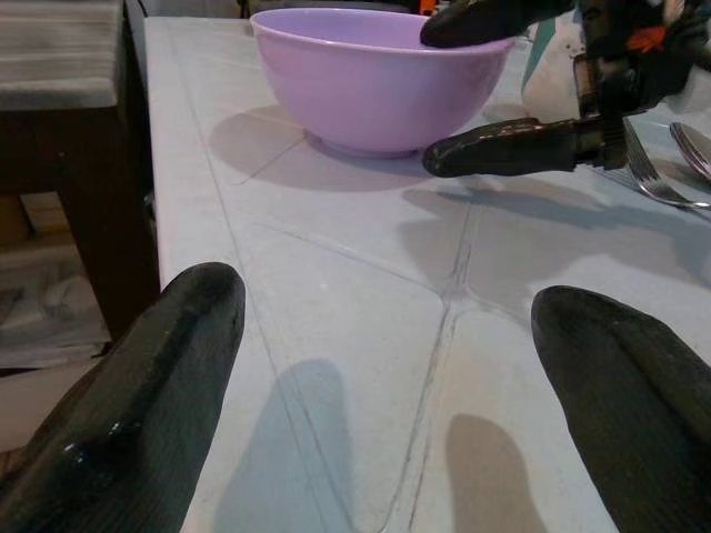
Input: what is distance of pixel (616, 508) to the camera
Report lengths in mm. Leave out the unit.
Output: 73
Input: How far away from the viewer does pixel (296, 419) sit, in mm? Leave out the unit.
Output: 121
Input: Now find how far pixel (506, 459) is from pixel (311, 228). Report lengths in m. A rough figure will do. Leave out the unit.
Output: 0.12
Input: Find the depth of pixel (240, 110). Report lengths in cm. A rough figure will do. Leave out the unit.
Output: 32
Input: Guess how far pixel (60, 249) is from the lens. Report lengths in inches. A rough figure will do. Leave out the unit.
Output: 33
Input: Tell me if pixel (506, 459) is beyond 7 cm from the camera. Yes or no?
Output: yes
